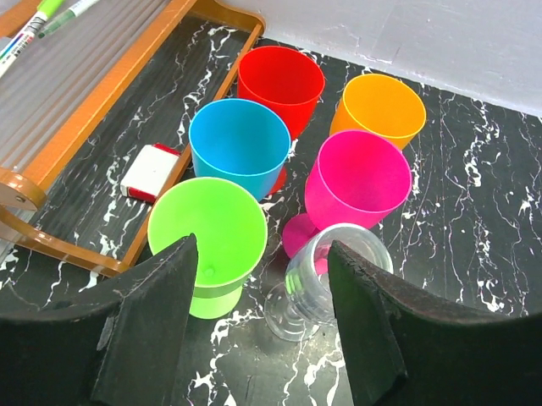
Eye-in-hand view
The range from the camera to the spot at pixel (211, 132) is 30.6 cm.
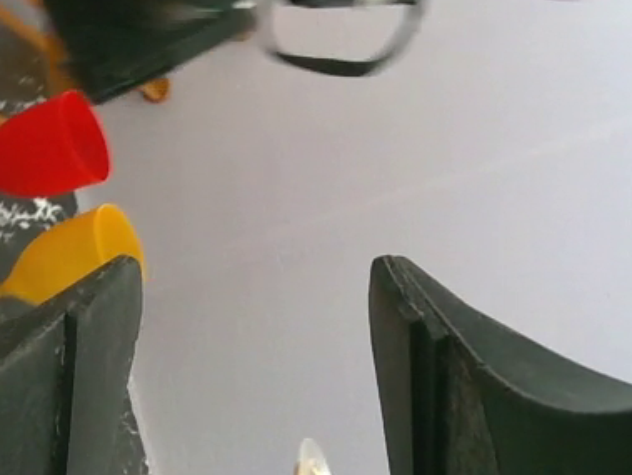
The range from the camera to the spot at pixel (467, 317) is 10.3 cm.
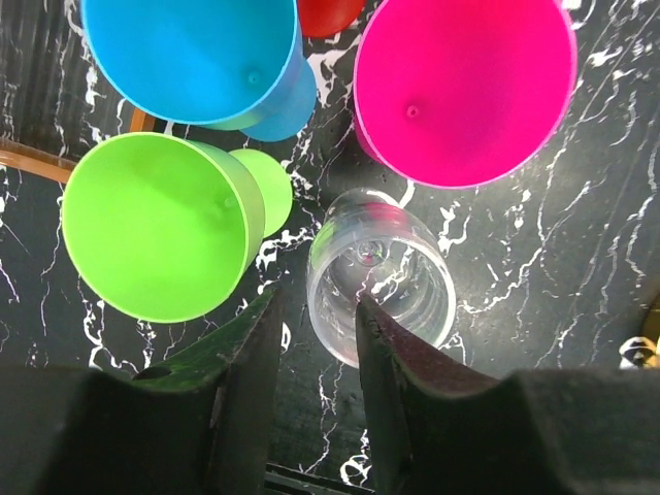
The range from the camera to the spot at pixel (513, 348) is 34.6 cm.
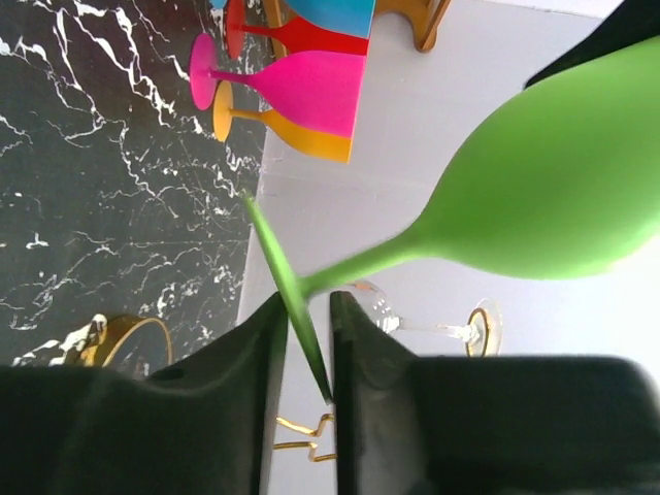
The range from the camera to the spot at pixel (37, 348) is 24.1 cm.
